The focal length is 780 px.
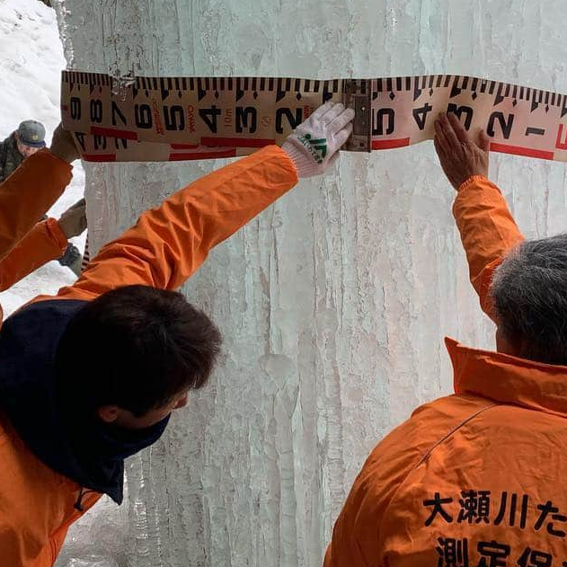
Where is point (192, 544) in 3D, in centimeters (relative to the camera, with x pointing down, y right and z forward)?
(74, -26, 228)

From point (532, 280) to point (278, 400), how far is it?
1158 millimetres

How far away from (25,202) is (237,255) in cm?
55

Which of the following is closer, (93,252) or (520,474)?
(520,474)

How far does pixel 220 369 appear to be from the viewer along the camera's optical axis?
216cm

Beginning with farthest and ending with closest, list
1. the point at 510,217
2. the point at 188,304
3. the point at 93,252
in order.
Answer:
the point at 93,252, the point at 510,217, the point at 188,304

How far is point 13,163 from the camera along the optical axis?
17.1 feet

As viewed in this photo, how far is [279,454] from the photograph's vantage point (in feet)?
7.10

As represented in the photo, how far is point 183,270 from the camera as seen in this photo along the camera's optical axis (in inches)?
67.6

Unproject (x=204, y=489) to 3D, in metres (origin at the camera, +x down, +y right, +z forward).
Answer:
(0.58, -0.22, 2.24)

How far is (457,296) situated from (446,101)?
1.86 ft

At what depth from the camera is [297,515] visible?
220 centimetres

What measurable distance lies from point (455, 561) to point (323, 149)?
1047 mm

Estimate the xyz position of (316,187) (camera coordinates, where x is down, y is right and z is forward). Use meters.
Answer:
(-0.25, 0.09, 2.04)

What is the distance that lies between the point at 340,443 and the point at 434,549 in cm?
114

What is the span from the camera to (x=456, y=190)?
198 centimetres

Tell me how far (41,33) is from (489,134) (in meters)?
8.69

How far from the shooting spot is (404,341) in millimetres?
2158

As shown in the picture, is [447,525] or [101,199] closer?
[447,525]

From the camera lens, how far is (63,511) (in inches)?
56.3

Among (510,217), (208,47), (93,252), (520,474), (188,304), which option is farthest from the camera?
(93,252)

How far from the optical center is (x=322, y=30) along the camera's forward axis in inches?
77.9

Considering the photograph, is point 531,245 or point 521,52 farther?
point 521,52
